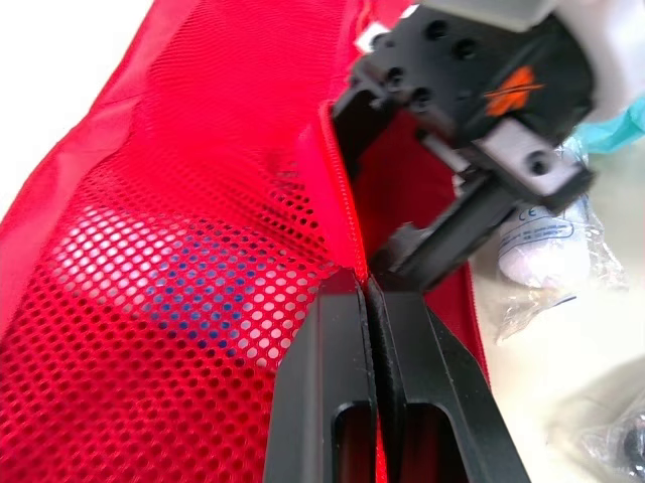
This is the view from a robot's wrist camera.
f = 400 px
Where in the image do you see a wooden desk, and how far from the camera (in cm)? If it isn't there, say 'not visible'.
not visible
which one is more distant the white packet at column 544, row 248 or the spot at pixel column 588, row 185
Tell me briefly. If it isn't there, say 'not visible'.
the white packet at column 544, row 248
